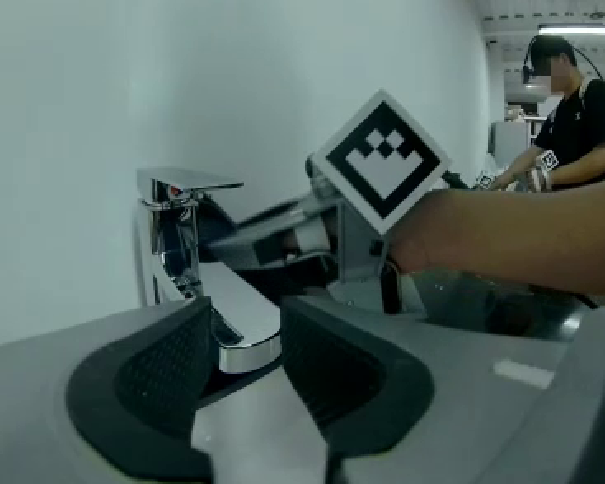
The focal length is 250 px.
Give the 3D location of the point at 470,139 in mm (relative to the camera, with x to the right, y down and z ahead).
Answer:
(1226, -650, 1584)

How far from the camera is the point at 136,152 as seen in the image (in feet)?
0.63

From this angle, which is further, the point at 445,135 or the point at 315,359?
the point at 445,135

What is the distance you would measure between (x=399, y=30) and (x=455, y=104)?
796mm

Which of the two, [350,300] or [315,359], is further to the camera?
[350,300]

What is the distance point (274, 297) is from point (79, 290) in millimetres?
193

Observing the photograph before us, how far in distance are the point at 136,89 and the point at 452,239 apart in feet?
0.96

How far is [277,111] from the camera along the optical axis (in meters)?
0.30

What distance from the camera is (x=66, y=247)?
0.17 metres

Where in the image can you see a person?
(569,116)

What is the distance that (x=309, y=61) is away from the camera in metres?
0.32

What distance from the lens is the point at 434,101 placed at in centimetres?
82.8

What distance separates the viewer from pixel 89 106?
0.469 ft

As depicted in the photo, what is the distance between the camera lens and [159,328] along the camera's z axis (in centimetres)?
6.9

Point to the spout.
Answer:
[248,331]

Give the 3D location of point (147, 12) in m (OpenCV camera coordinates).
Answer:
(-0.141, -0.220, 0.142)

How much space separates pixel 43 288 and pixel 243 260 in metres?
0.20

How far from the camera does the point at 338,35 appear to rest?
354 millimetres

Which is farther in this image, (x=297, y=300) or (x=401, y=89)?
(x=401, y=89)
